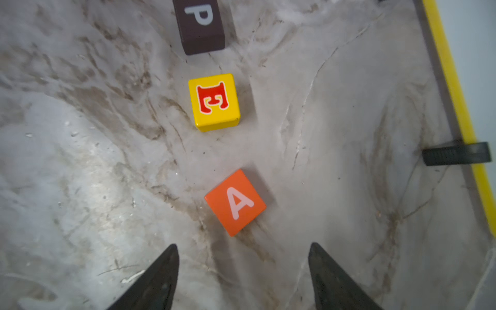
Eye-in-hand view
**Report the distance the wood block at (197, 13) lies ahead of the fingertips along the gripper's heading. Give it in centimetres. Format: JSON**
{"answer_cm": 8}

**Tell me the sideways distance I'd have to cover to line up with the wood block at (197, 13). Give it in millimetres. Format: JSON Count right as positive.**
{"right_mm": -33}

